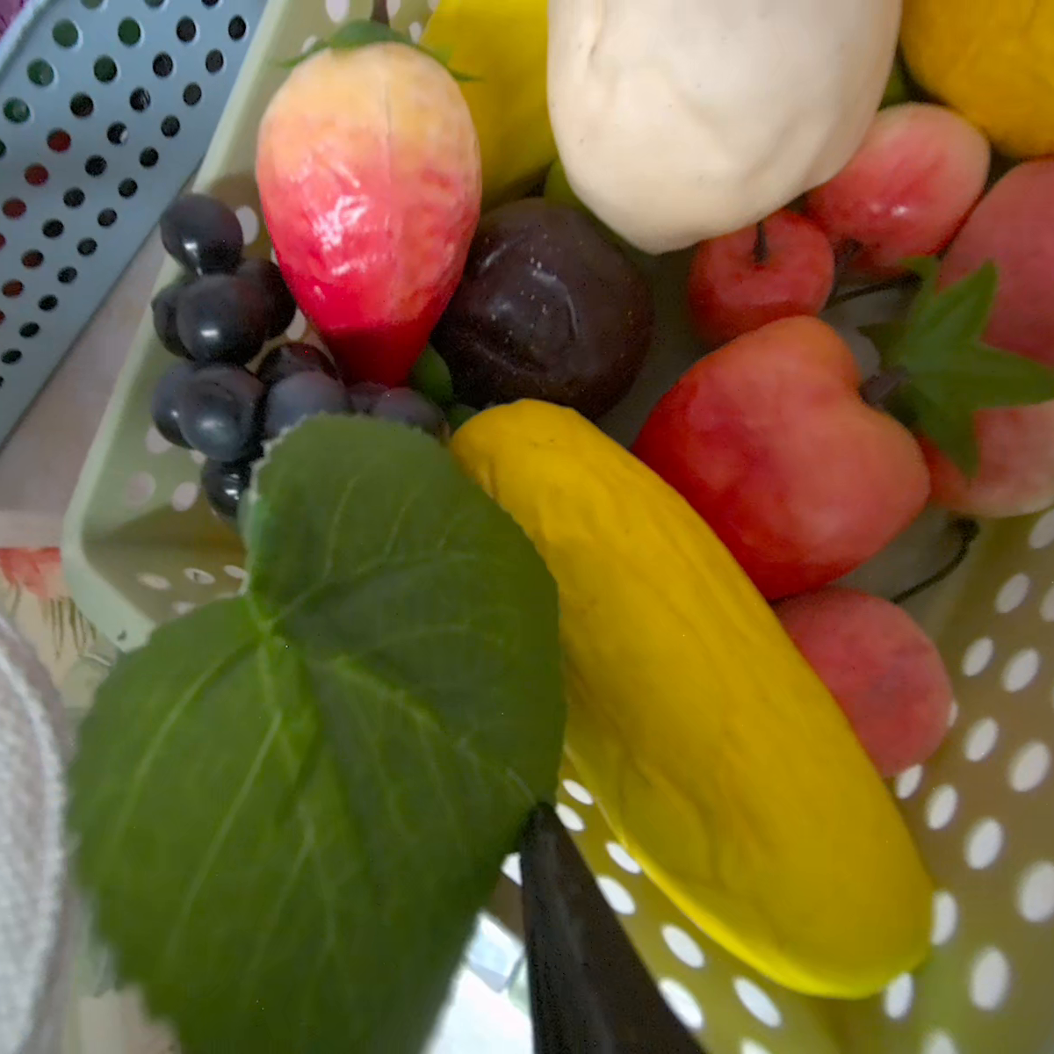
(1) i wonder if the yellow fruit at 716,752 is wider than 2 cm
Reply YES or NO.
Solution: YES
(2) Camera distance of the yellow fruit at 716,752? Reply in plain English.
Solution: Around 9.8 cm.
